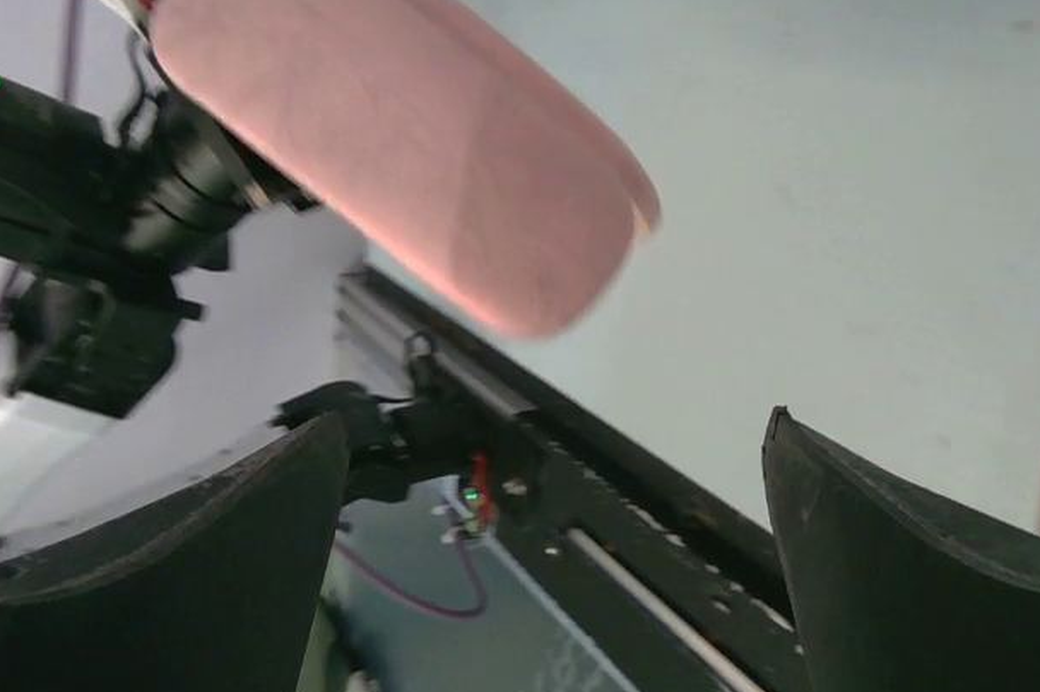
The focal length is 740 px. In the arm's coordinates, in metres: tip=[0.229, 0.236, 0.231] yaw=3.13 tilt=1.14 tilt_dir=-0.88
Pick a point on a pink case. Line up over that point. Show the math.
Pink case: at (354, 74)
Where the gripper would land: (1027, 349)
Error right in the picture ≈ -0.088 m
Error up in the picture ≈ 0.086 m
Picture right, in the arm's axes = (cos(yaw), sin(yaw)) = (cos(3.13), sin(3.13)) = (-1.000, 0.012)
Picture up, in the arm's axes = (-sin(yaw), cos(yaw)) = (-0.012, -1.000)
Move = error right * picture right + error up * picture up = -0.088 * (-1.000, 0.012) + 0.086 * (-0.012, -1.000) = (0.087, -0.087) m
Target = tip + move = (0.229, 0.236) + (0.087, -0.087) = (0.316, 0.149) m
Length of the move = sqrt(0.087^2 + (-0.087)^2) = 0.123 m
Lined up before moving (within 0.02 m)? 0.123 >= 0.02, so no
